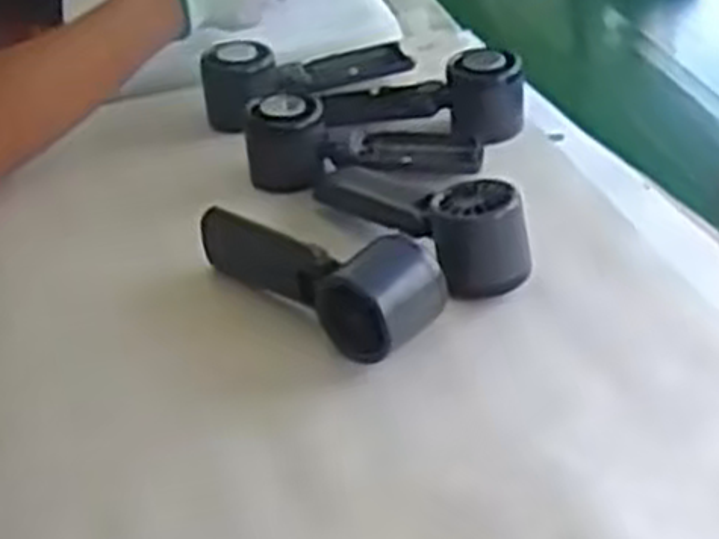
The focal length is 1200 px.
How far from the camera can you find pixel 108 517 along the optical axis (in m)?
0.59

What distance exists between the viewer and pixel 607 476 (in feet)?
1.85

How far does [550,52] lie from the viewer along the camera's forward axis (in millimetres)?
1435

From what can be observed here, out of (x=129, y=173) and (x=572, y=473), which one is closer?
(x=572, y=473)

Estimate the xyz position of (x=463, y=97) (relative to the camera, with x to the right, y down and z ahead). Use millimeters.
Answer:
(76, -125, 863)

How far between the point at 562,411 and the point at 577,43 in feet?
3.04

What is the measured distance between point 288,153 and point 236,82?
0.11 metres

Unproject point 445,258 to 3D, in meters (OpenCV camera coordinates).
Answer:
(0.052, -0.007, 0.716)

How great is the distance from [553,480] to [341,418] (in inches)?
4.77

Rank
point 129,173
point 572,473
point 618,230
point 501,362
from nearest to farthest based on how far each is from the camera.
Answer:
point 572,473
point 501,362
point 618,230
point 129,173

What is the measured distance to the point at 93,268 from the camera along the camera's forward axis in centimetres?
81.3

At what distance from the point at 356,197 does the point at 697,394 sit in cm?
26.5

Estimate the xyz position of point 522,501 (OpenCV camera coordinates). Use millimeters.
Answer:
(74, 104, 553)

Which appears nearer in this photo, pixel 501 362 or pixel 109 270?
pixel 501 362

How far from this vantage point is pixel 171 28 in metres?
0.93

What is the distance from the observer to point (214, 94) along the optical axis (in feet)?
3.05

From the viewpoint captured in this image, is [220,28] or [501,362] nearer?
[501,362]

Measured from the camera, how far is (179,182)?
0.87 metres

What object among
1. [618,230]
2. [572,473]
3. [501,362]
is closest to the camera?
[572,473]

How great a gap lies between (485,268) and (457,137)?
17.7 centimetres

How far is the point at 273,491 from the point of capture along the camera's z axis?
1.916 feet

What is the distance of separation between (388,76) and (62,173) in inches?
10.21

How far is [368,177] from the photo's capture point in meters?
0.81
